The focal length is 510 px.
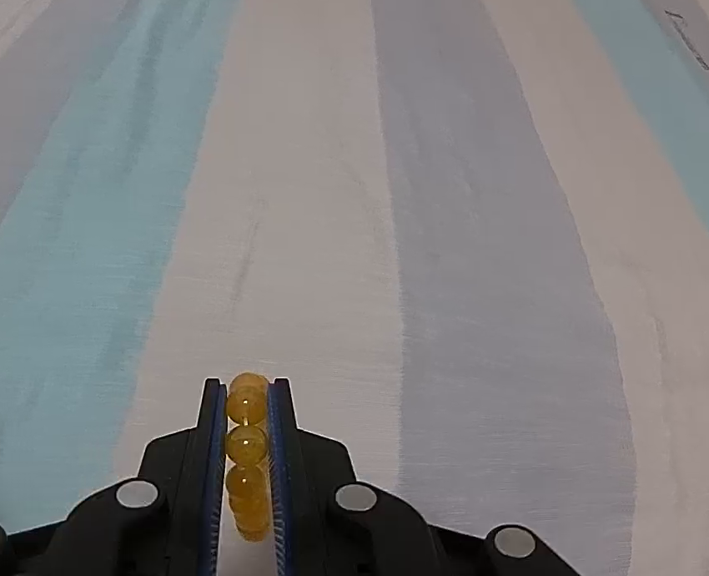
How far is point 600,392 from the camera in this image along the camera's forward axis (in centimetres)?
28.8

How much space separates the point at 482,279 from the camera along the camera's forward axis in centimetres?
32.5

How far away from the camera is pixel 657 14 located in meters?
0.60

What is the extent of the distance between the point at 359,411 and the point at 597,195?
26.2cm

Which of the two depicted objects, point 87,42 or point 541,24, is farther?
point 541,24

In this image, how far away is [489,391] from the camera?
0.28 metres

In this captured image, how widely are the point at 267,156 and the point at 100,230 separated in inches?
5.34

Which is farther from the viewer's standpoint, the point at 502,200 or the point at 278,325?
the point at 502,200

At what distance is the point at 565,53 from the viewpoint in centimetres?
49.6

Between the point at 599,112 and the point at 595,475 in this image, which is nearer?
the point at 595,475

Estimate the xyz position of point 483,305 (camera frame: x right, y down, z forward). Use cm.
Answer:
(8.1, 1.1, 31.4)

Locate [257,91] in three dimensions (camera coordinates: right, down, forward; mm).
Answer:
(-81, -172, 422)

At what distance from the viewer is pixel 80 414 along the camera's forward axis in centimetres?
25.4

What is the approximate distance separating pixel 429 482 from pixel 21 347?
10.02 inches

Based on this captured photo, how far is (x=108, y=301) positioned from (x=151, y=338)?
4.2 cm

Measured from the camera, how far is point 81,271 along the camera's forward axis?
0.999 feet

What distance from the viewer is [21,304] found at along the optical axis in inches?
11.28
